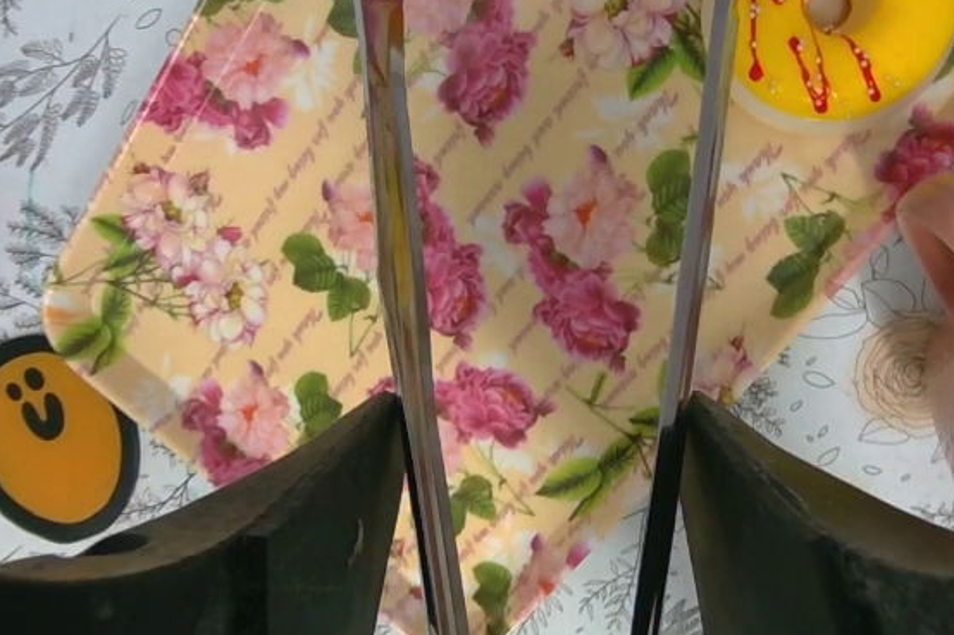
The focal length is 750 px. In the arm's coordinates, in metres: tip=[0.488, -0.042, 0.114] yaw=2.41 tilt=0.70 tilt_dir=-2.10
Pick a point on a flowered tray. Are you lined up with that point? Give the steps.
Flowered tray: pixel (565, 257)
Where the gripper would land, going straight down: (594, 312)
Offset right in the picture ~ -0.010 m
Offset up in the picture ~ 0.018 m
Picture right, in the arm's axes = (cos(yaw), sin(yaw)) = (cos(2.41), sin(2.41)) = (-0.744, 0.668)
Picture up, in the arm's axes = (-sin(yaw), cos(yaw)) = (-0.668, -0.744)
Move = offset right * picture right + offset up * picture up = -0.010 * (-0.744, 0.668) + 0.018 * (-0.668, -0.744) = (-0.005, -0.020) m
Goal = tip + move = (0.488, -0.042) + (-0.005, -0.020) = (0.483, -0.062) m
Length of the move = sqrt((-0.005)**2 + (-0.020)**2) = 0.021 m
Lined up (within 0.02 m)? 0.021 >= 0.02, so no
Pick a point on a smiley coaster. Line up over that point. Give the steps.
Smiley coaster: pixel (47, 431)
Where the gripper would land, going straight down: (594, 312)
Offset right in the picture ~ -0.224 m
Offset up in the picture ~ -0.056 m
Picture right, in the arm's axes = (cos(yaw), sin(yaw)) = (cos(2.41), sin(2.41)) = (-0.744, 0.668)
Picture up, in the arm's axes = (-sin(yaw), cos(yaw)) = (-0.668, -0.744)
Move = offset right * picture right + offset up * picture up = -0.224 * (-0.744, 0.668) + (-0.056) * (-0.668, -0.744) = (0.204, -0.108) m
Goal = tip + move = (0.488, -0.042) + (0.204, -0.108) = (0.692, -0.150) m
Length of the move = sqrt(0.204**2 + (-0.108)**2) = 0.231 m
Already lined up (within 0.02 m)? 0.231 >= 0.02, so no
